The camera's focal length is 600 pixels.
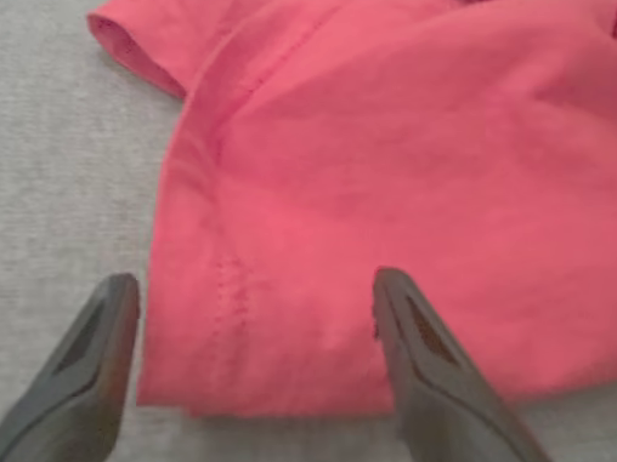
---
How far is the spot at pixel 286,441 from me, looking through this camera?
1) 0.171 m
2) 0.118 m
2

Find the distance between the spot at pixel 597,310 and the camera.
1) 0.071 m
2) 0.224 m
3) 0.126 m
3

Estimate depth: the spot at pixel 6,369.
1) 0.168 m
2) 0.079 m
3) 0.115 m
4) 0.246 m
3

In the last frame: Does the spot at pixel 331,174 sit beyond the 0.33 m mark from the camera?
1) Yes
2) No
2

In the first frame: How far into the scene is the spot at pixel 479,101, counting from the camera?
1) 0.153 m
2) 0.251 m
1

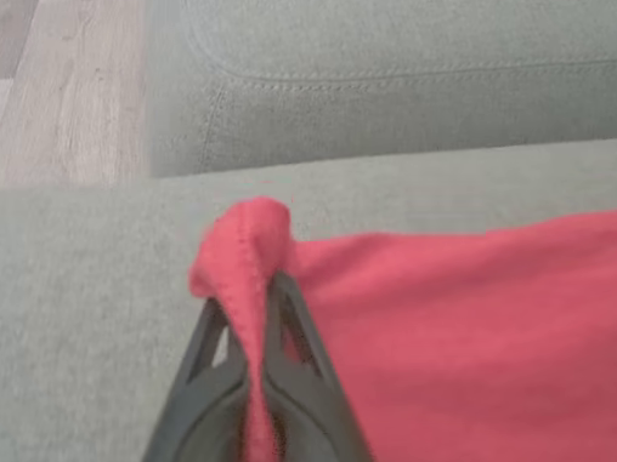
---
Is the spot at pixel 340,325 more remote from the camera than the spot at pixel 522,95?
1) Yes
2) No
2

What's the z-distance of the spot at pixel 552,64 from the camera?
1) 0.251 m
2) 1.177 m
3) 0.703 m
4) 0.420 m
4

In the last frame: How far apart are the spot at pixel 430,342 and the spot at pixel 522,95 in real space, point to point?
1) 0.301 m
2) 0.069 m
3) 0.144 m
1

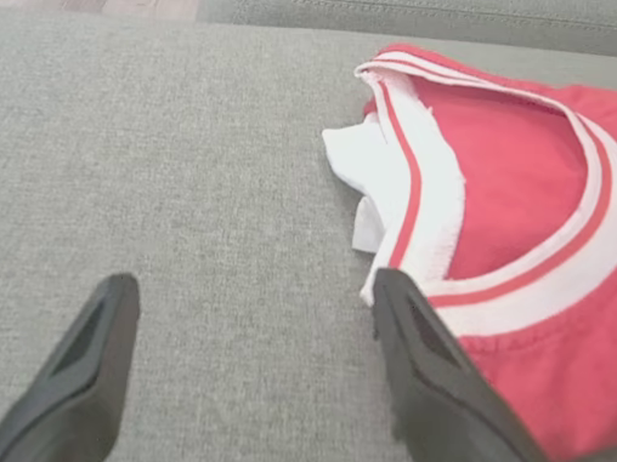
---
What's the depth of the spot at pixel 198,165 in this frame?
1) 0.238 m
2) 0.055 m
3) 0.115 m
1

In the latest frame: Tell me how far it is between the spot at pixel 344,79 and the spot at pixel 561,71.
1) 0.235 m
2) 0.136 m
2

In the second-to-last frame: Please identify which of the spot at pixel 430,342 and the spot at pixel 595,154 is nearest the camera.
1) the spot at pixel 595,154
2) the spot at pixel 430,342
2

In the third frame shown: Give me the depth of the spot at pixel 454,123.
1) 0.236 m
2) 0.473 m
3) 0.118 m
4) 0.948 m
1

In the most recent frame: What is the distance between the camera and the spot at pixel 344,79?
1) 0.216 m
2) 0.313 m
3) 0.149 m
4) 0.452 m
2

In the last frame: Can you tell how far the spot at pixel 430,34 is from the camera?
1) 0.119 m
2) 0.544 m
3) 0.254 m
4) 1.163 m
2

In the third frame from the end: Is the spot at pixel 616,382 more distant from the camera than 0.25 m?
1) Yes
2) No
2

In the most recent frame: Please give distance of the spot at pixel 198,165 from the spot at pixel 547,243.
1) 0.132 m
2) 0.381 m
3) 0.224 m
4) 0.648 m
1

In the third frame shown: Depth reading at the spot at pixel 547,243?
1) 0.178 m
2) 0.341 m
1

